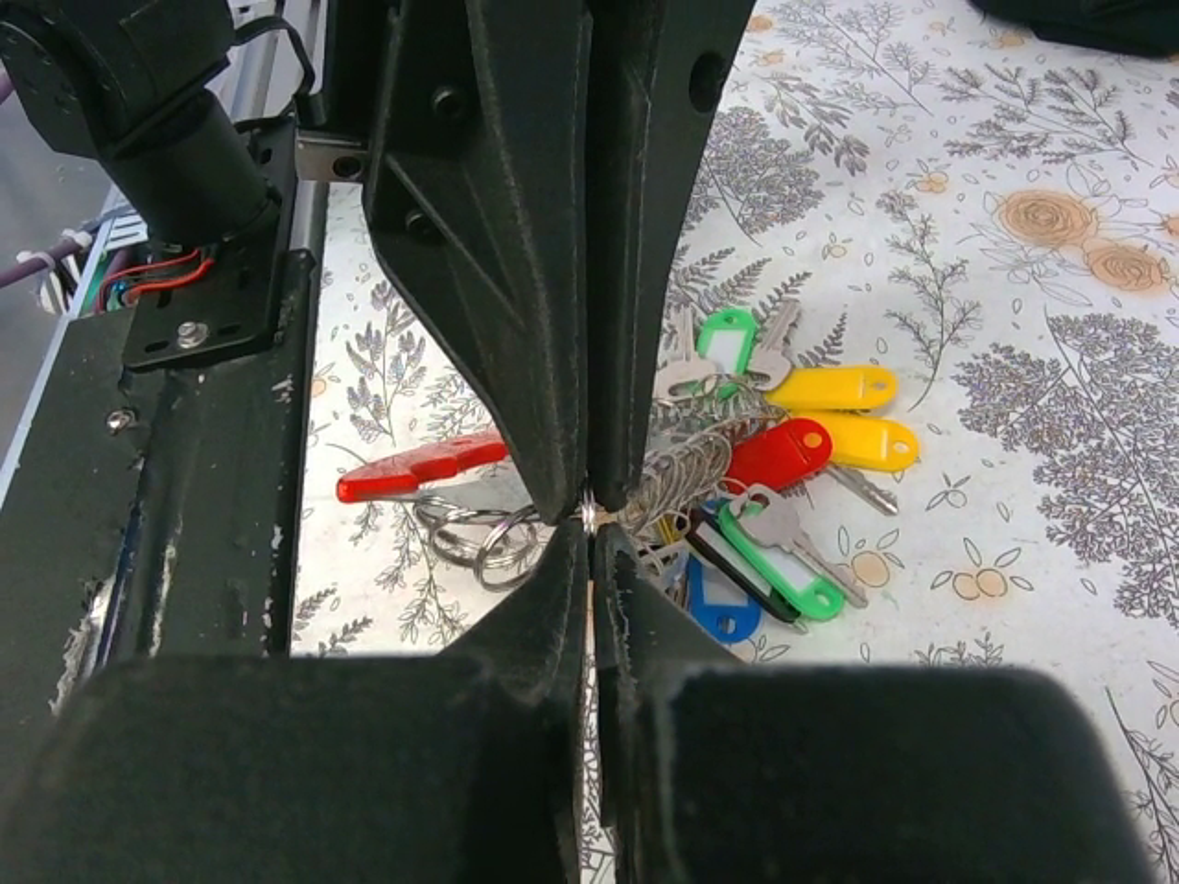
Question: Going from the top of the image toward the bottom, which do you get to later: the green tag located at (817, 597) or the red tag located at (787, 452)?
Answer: the green tag

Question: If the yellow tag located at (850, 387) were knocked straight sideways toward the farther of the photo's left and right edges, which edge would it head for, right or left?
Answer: left

